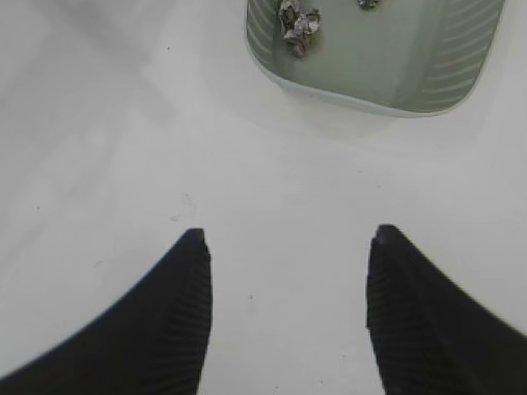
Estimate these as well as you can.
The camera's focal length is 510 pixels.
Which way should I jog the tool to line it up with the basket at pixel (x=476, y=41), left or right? right
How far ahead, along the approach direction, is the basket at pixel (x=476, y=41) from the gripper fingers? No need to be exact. about 9 in
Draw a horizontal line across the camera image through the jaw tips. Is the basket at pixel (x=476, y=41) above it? yes
